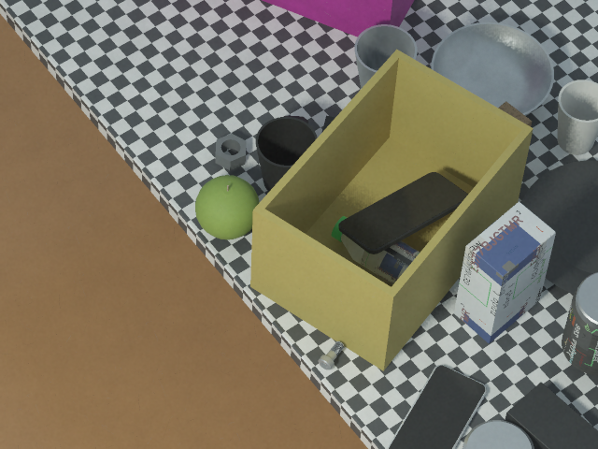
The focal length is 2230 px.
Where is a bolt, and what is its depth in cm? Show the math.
Location: (331, 356)
Opposite edges: (323, 366), (339, 342)
Apparent size = √((339 - 323)² + (366 - 342)²) = 29 px
Physical size ≈ 3.6 cm
Distance from the camera = focal length × physical size / apparent size = 2230 × 3.6 / 29 = 276.8 cm
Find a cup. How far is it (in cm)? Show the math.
Location: (577, 116)
Opposite edges: (577, 80), (577, 154)
Apparent size = 154 - 80 = 74 px
Physical size ≈ 9.8 cm
Distance from the camera = focal length × physical size / apparent size = 2230 × 9.8 / 74 = 295.3 cm
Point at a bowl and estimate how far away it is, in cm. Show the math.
Location: (496, 65)
Opposite edges: (450, 34), (549, 91)
Apparent size = √((549 - 450)² + (91 - 34)²) = 114 px
Physical size ≈ 15.4 cm
Distance from the camera = focal length × physical size / apparent size = 2230 × 15.4 / 114 = 301.2 cm
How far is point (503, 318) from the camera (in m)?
2.696
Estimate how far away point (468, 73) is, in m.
2.946
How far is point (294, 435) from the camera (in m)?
3.375
